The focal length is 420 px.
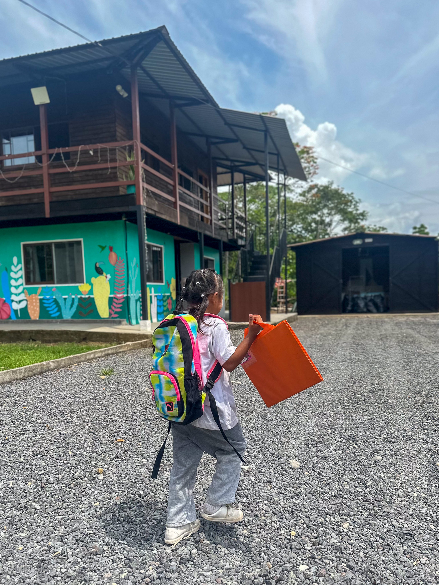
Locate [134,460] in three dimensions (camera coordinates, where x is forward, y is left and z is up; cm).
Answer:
(315, 64, -127)

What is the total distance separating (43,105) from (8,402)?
25.7ft

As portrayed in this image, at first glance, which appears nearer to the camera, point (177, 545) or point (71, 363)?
point (177, 545)

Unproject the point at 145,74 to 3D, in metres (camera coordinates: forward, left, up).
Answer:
(9.91, 1.77, 5.19)

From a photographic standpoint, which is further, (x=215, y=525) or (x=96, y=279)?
(x=96, y=279)

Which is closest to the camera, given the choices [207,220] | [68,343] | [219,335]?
[219,335]

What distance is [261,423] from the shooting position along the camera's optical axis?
12.9 ft

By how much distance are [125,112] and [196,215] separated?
4920 mm

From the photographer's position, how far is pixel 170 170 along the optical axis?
45.6 ft

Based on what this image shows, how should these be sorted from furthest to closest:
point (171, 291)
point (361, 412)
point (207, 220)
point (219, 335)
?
point (207, 220), point (171, 291), point (361, 412), point (219, 335)

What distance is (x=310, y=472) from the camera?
2.91m

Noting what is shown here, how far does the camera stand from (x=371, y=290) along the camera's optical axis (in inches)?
857

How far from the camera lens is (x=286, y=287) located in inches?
667

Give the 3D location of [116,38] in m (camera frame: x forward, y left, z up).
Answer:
(8.32, 2.06, 5.09)

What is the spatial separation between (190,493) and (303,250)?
52.8 feet

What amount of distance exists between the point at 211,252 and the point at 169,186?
4.41m

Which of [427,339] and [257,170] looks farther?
[257,170]

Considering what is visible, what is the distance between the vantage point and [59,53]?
29.0 ft

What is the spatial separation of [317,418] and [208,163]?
41.3 ft

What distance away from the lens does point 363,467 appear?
298cm

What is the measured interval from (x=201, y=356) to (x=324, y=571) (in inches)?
44.7

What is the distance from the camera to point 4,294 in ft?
37.0

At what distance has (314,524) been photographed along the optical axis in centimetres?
229
